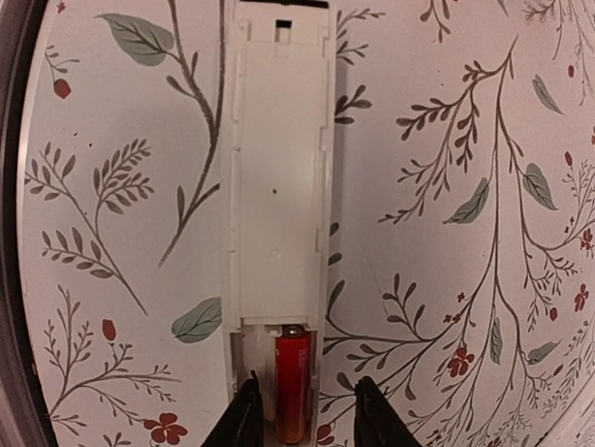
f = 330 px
> Can you tell if the red-orange battery located at <293, 384> is more than 8 inches away from the camera?
no
> Tell me the distance between the white remote control located at <277, 166> and the red-orange battery located at <293, 384>. Measure in inches. Answer in a sentence.
Taking depth into account, the white remote control located at <277, 166> and the red-orange battery located at <293, 384> are 2.5 inches apart.
> I'd like the distance from the camera to the surface at <75, 434>. Measure in inches. Answer in a sentence.
The distance between the lens and the surface at <75, 434> is 4.1 inches.
> From the camera's point of view, is the white remote control located at <277, 166> or the surface at <492, 100> farther away? Answer in a sentence.
Of the surface at <492, 100> and the white remote control located at <277, 166>, the more remote from the camera is the surface at <492, 100>.
> depth from camera for the surface at <431, 14>
Measure in inches. Answer in a sentence.
The distance between the camera and the surface at <431, 14> comes out to 4.2 inches.
> How far from the surface at <431, 14> is the surface at <90, 129>, in inches? Answer in a sentence.
As the crow flies, the surface at <90, 129> to the surface at <431, 14> is 5.2 inches.
> Is distance camera to the surface at <449, 115> smaller than 2 inches?
no
